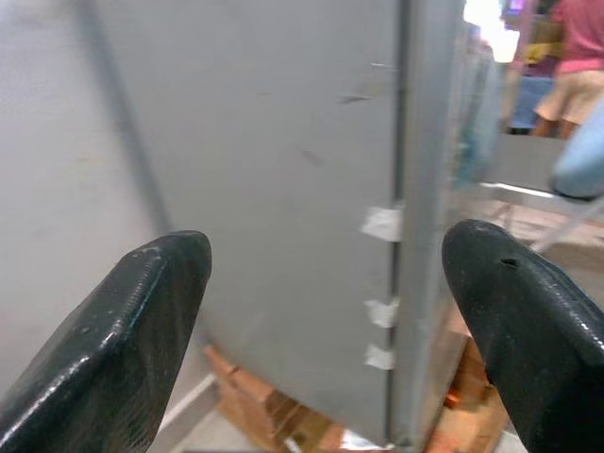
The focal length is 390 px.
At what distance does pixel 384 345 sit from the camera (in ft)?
1.584

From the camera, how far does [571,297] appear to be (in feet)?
0.209

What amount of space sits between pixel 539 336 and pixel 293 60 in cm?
33.1

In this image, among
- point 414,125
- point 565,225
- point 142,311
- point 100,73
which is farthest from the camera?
point 565,225

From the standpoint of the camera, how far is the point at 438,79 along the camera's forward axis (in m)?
0.290

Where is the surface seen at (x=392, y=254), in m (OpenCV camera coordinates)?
(0.091, 0.030, 0.401)

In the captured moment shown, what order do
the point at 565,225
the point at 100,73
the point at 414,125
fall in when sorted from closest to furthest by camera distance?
the point at 414,125
the point at 100,73
the point at 565,225

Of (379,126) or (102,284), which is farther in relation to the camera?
(379,126)

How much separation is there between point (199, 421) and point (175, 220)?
571mm

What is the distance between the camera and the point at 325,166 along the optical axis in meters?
0.390

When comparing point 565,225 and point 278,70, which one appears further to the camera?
point 565,225

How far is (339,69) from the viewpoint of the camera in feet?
1.066

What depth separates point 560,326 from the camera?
0.201ft

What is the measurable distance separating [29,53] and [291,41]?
38.3 cm

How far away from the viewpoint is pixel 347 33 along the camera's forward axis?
0.304m

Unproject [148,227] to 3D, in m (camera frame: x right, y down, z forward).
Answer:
(-0.280, 0.005, 0.688)

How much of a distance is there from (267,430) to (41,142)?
0.690m

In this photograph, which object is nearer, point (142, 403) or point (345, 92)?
point (142, 403)

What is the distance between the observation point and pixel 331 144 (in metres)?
0.370

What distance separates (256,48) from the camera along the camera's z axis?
0.365 m

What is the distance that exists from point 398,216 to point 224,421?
79.2cm

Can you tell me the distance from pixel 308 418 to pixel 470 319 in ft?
2.975

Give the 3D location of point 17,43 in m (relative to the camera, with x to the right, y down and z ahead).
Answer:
(-0.362, -0.228, 0.484)
